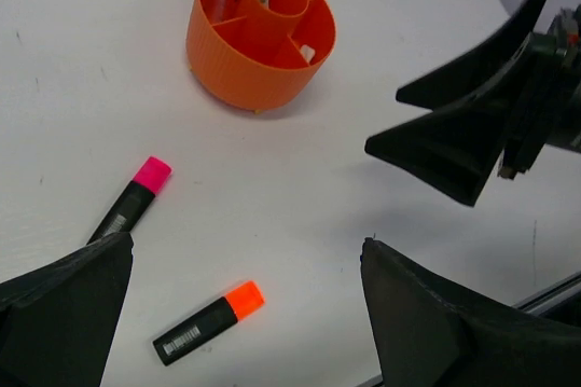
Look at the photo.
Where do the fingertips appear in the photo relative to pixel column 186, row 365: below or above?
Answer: above
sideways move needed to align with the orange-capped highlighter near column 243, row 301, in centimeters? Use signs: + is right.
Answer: -1.1
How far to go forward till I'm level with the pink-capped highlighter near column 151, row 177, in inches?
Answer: 7.3
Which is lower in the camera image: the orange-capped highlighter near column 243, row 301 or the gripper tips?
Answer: the orange-capped highlighter near column 243, row 301
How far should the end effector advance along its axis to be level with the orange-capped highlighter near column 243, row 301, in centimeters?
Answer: 9.1
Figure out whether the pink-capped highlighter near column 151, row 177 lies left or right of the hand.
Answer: left
